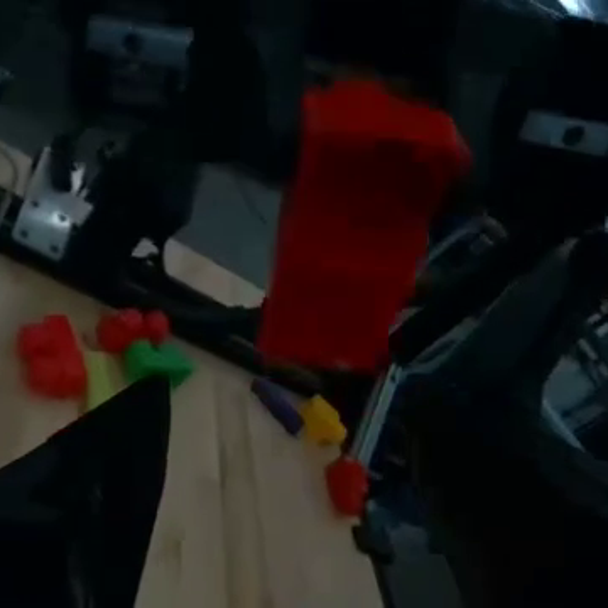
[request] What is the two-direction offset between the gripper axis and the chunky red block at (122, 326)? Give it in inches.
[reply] 4.9in to the left and 5.3in down
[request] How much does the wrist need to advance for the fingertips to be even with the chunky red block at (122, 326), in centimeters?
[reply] 37.9cm
